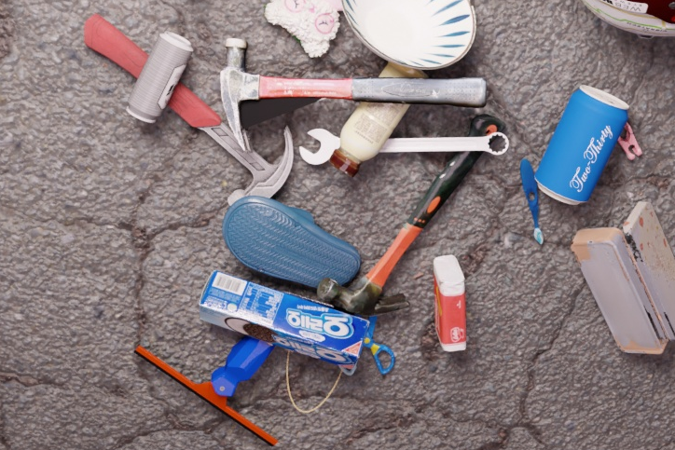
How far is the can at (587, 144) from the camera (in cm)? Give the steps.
Opposite edges: (607, 92), (556, 200)
Physical size parallel to the image plane ≈ 15.8 cm
Size in pixels = √((607 − 556)² + (200 − 92)²) = 119 px
Focal length ≈ 860 px
Depth = focal length × physical size / size in pixels = 860 × 15.8 / 119 = 114.2 cm
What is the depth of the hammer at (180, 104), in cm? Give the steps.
Opposite edges: (96, 14), (259, 196)
Physical size parallel to the image plane ≈ 31.0 cm
Size in pixels = √((259 − 96)² + (196 − 14)²) = 244 px
Depth = focal length × physical size / size in pixels = 860 × 31.0 / 244 = 109.3 cm
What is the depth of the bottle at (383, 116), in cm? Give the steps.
Opposite edges: (410, 67), (339, 170)
Physical size parallel to the image plane ≈ 15.9 cm
Size in pixels = √((410 − 339)² + (170 − 67)²) = 125 px
Depth = focal length × physical size / size in pixels = 860 × 15.9 / 125 = 109.4 cm
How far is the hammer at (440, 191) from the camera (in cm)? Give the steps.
Opposite edges: (504, 126), (335, 307)
Physical size parallel to the image plane ≈ 33.7 cm
Size in pixels = √((504 − 335)² + (307 − 126)²) = 248 px
Depth = focal length × physical size / size in pixels = 860 × 33.7 / 248 = 116.9 cm
